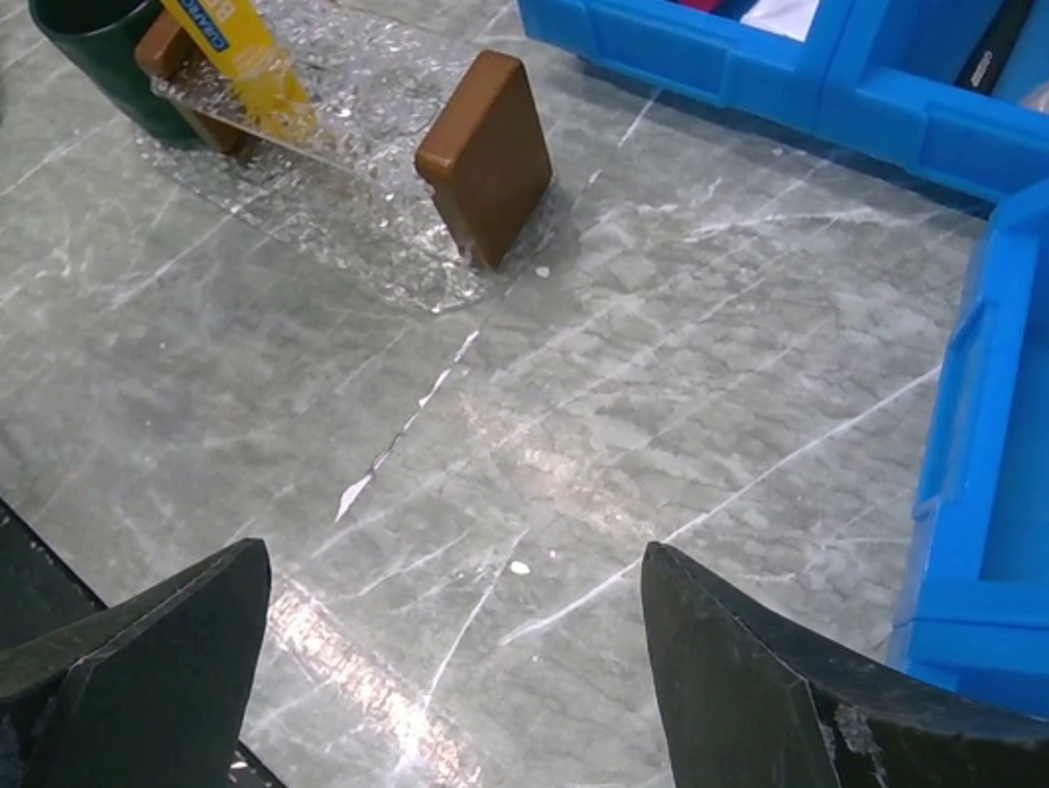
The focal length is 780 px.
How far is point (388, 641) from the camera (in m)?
0.34
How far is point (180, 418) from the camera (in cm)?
40.1
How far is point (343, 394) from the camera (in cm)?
37.9
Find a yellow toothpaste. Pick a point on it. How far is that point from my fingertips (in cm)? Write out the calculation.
Where the fingertips would meet: pixel (450, 561), depth ~ 14.9 cm
Yellow toothpaste: pixel (245, 71), depth ~ 36.3 cm
Ahead = object depth - fingertip depth = 36.3 - 14.9 = 21.4 cm
Right of the fingertips ~ -10.5 cm
Down from the fingertips ~ -20.4 cm
Distance = sqrt(ahead**2 + right**2 + down**2) = sqrt(21.4**2 + (-10.5)**2 + (-20.4)**2) = 31.4 cm
